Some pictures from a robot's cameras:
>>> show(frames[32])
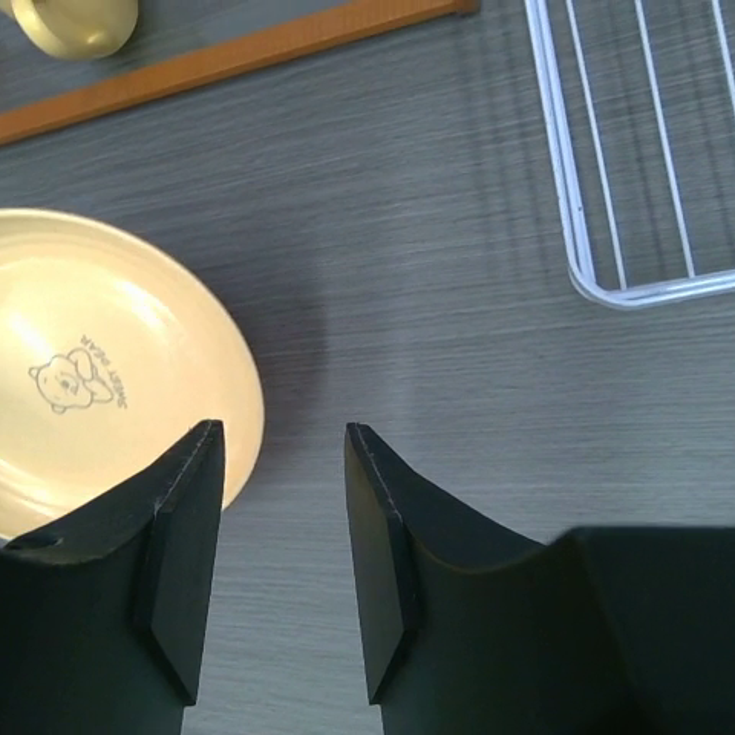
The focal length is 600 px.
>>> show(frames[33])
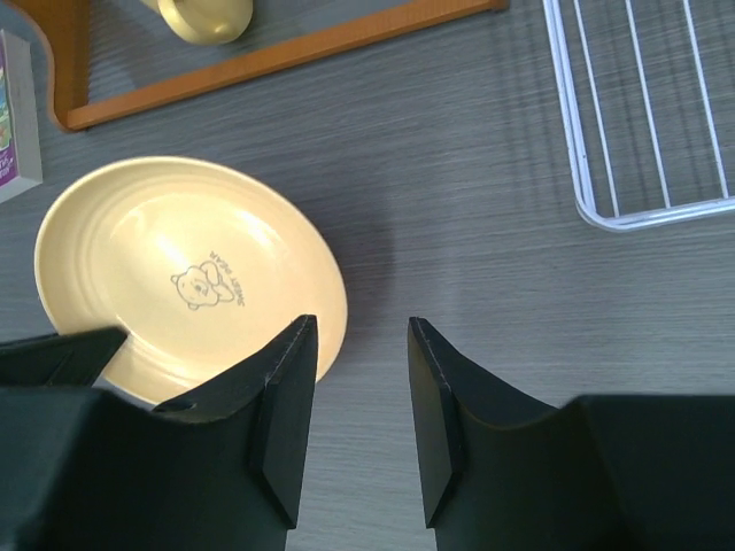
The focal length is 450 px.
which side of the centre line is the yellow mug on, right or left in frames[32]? left
